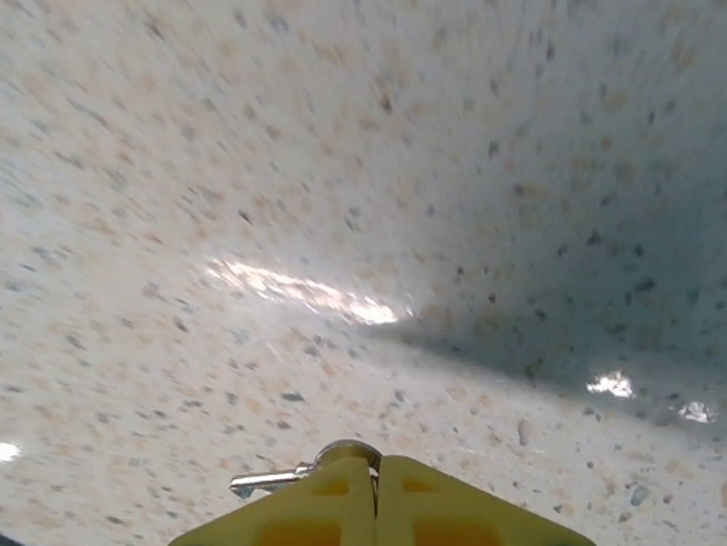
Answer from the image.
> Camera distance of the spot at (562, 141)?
~0.099 metres.
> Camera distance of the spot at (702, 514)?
~0.111 metres.
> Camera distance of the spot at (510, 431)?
~0.119 metres.
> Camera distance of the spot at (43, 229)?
~0.146 metres.
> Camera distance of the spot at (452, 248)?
~0.112 metres.
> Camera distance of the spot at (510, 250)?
~0.108 metres.
